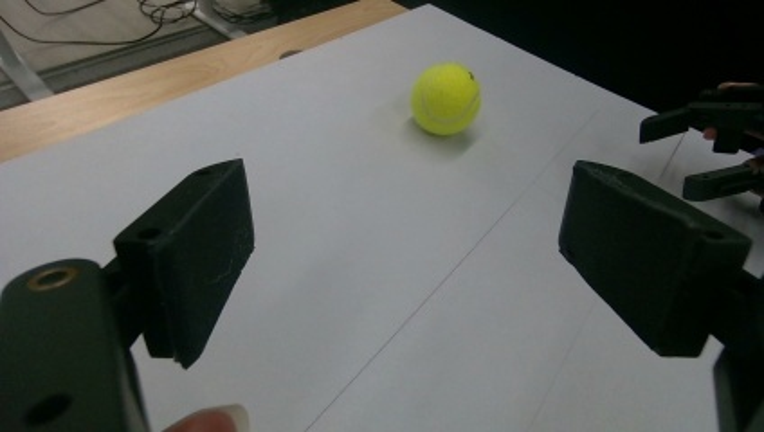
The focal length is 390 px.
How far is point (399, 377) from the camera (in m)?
0.22
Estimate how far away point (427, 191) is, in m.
0.33
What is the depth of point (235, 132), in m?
0.35
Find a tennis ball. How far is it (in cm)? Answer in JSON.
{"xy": [447, 85], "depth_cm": 34.3}
